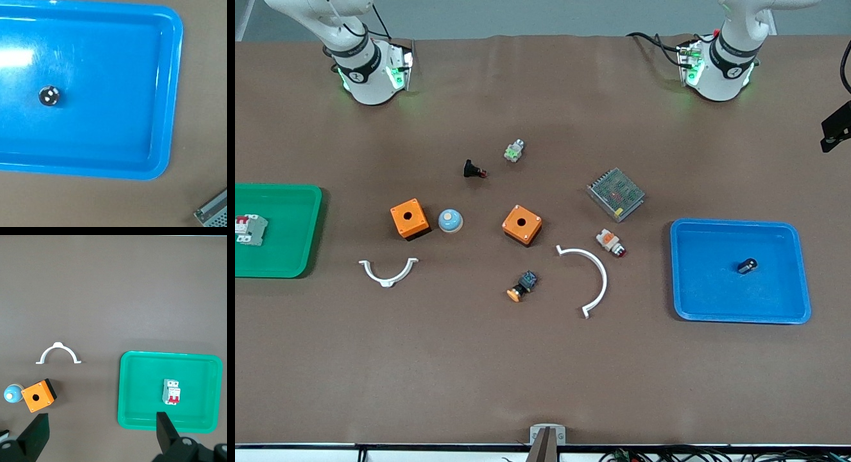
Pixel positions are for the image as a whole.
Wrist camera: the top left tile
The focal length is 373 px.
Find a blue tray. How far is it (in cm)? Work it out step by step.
Position in the image: (66, 165)
Edges: (62, 174), (74, 1)
Size in pixels = √((74 - 62)² + (174 - 1)²) = 173 px
Actual size ≈ 26.2 cm
Distance from the camera = focal length · actual size / size in pixels = 373 · 26.2 / 173 = 56.5 cm
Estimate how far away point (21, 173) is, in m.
0.626
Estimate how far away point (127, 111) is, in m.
0.601
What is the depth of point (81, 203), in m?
0.631
